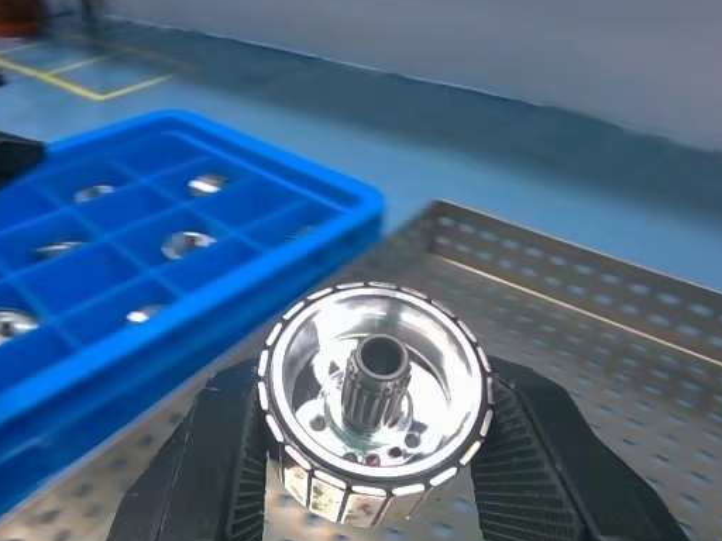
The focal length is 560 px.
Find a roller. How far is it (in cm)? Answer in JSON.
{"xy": [372, 393], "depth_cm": 7.8}
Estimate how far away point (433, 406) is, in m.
0.084
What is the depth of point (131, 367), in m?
0.253
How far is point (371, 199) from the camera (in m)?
0.372
